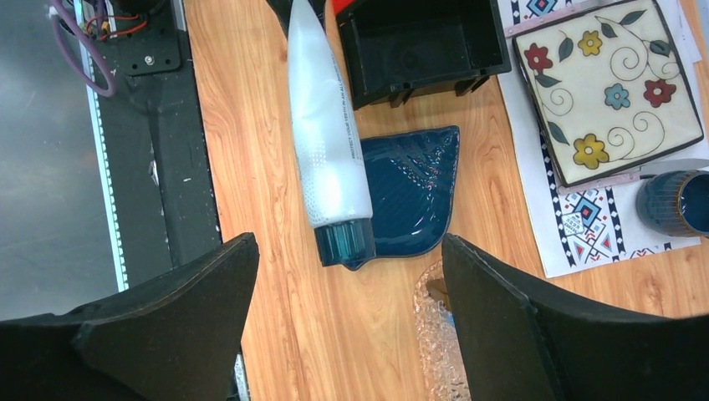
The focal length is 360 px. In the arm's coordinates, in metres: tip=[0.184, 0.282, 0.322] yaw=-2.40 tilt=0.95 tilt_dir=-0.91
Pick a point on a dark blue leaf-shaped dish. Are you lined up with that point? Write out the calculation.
Dark blue leaf-shaped dish: pixel (410, 159)
Spot straight below the gripper: (335, 240)
Error right in the image ~ 0.107 m
Error up in the image ~ 0.086 m
Image right, in the arm's axes = (cos(yaw), sin(yaw)) = (cos(-2.40), sin(-2.40)) = (-0.737, -0.675)
Image up, in the arm's axes = (-sin(yaw), cos(yaw)) = (0.675, -0.737)
Move = error right * image right + error up * image up = 0.107 * (-0.737, -0.675) + 0.086 * (0.675, -0.737) = (-0.021, -0.136) m
Goal = tip + move = (0.184, 0.282) + (-0.021, -0.136) = (0.163, 0.146) m
Distance to move = sqrt((-0.021)**2 + (-0.136)**2) = 0.138 m
Lined up (within 0.02 m)? 0.138 >= 0.02, so no
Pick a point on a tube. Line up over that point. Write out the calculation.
Tube: pixel (326, 137)
Spot straight below the gripper: (335, 240)
Error right in the image ~ -0.004 m
Error up in the image ~ 0.047 m
Image right, in the arm's axes = (cos(yaw), sin(yaw)) = (cos(-2.40), sin(-2.40)) = (-0.737, -0.675)
Image up, in the arm's axes = (-sin(yaw), cos(yaw)) = (0.675, -0.737)
Move = error right * image right + error up * image up = -0.004 * (-0.737, -0.675) + 0.047 * (0.675, -0.737) = (0.035, -0.032) m
Goal = tip + move = (0.184, 0.282) + (0.035, -0.032) = (0.219, 0.250) m
Distance to move = sqrt(0.035**2 + (-0.032)**2) = 0.047 m
Lined up already (within 0.02 m)? 0.047 >= 0.02, so no
